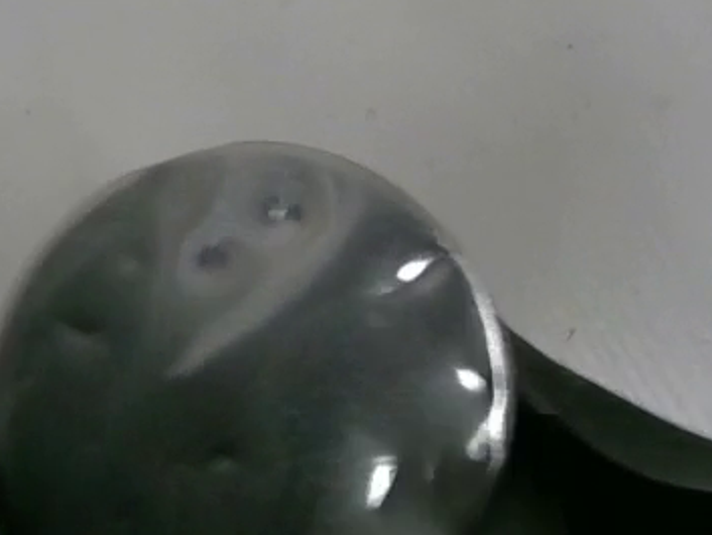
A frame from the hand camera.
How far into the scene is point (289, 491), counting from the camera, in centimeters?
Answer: 8.1 centimeters
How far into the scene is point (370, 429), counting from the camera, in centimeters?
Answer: 8.4 centimeters
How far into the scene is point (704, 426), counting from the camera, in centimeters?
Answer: 23.3 centimeters
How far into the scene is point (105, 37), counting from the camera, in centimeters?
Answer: 25.2 centimeters
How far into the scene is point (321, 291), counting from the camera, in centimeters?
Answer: 8.6 centimeters
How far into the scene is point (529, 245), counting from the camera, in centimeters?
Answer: 24.2 centimeters
